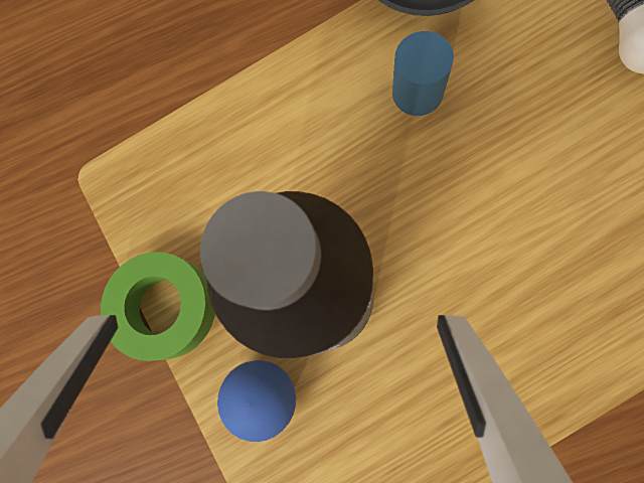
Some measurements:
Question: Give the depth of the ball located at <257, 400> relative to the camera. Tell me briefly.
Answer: Looks like 24.1 centimeters.

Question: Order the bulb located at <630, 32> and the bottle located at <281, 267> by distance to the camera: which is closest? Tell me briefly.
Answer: It's the bottle.

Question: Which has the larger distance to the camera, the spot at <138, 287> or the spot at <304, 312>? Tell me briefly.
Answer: The farther one is the spot at <138, 287>.

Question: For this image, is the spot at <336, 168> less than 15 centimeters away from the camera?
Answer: No

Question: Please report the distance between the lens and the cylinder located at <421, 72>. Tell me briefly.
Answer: Looks like 26.5 centimeters.

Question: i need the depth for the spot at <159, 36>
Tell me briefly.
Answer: About 33.1 centimeters.

